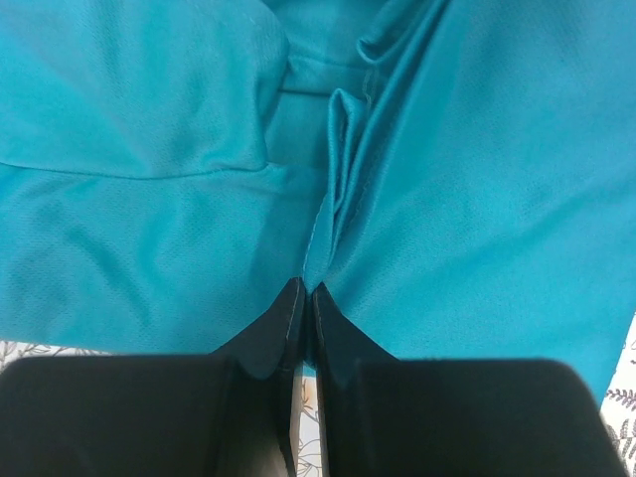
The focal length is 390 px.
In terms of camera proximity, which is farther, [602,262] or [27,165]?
[602,262]

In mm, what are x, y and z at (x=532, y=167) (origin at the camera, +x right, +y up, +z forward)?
(94, 32, 164)

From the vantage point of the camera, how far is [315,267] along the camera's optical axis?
146mm

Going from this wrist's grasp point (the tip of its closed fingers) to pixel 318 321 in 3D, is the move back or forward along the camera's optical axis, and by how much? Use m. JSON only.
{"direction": "back", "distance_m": 0.048}

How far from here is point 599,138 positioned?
16.4 cm

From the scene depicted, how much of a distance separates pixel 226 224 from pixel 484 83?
0.396 ft

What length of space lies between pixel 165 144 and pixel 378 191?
3.27 inches

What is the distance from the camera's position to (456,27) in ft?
0.485

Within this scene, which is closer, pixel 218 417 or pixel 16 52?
pixel 218 417

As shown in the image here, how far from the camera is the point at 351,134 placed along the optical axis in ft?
0.477

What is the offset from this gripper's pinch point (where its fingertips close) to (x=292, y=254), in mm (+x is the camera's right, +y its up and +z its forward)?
(-6, 13, 13)

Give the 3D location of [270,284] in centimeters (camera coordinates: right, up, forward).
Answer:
(-1.6, -1.8, 16.4)

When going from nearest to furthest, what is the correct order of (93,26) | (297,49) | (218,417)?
(218,417) < (93,26) < (297,49)

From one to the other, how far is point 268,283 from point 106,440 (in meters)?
0.135

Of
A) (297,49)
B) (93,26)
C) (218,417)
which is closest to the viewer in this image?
(218,417)

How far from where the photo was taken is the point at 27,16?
0.438 ft

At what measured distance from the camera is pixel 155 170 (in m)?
0.149

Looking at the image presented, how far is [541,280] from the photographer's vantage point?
0.173 metres

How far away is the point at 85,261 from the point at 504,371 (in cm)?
16.9

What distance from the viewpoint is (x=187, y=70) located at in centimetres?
13.9

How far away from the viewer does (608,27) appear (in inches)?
5.98

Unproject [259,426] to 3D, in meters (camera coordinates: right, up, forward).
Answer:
(-0.007, -0.026, 0.055)

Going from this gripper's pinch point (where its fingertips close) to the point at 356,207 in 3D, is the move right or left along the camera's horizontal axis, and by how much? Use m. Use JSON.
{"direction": "right", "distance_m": 0.020}

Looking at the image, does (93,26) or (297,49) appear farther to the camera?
(297,49)

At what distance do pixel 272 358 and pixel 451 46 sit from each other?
5.45 inches

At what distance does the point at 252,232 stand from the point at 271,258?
1.4cm

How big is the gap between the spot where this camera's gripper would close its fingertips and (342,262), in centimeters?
2.0
